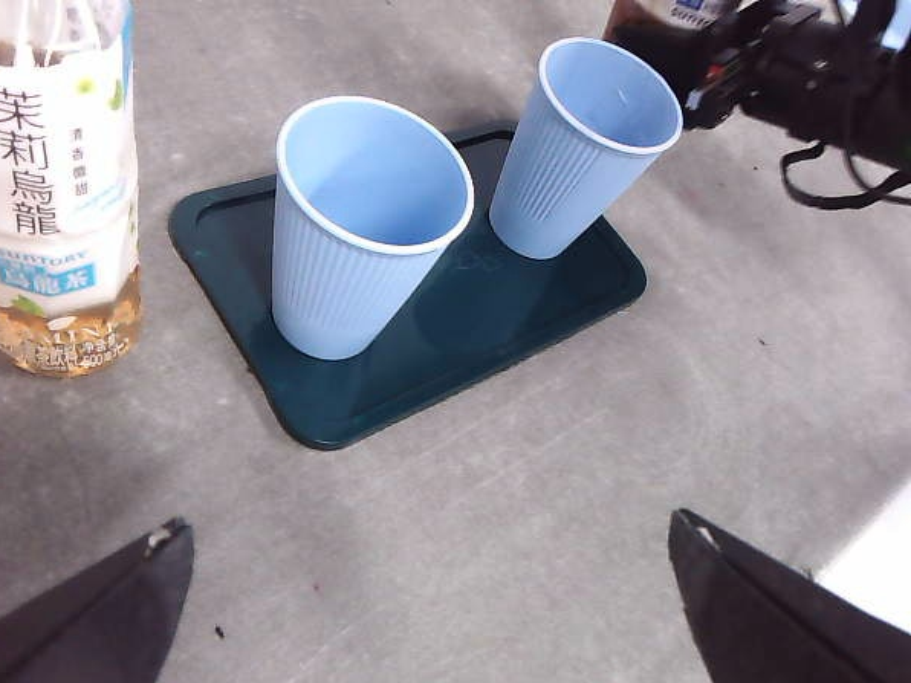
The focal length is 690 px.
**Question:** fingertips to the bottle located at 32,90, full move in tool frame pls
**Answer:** left by 10.8cm, up by 7.5cm, forward by 9.5cm

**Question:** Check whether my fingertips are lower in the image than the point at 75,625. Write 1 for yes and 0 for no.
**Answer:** 0

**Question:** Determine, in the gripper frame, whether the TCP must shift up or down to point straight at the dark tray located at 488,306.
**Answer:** down

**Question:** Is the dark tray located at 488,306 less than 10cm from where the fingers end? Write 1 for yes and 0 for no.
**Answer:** 0

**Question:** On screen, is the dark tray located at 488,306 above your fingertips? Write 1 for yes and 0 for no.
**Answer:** 1

